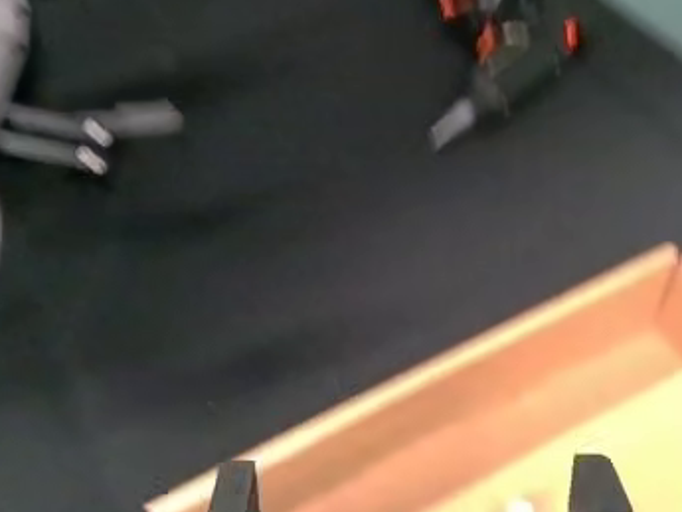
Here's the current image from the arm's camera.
In the comparison between the spot at <6, 433> and the spot at <230, 105>, the closer to the camera is the spot at <6, 433>.
The distance from the camera to the spot at <366, 155> is 14.8 in.
Seen from the camera, of the spot at <30, 378> and the spot at <121, 103> the further one is the spot at <121, 103>.
Of the pair the spot at <85, 439> and the spot at <578, 200>, the one farther out is the spot at <578, 200>.
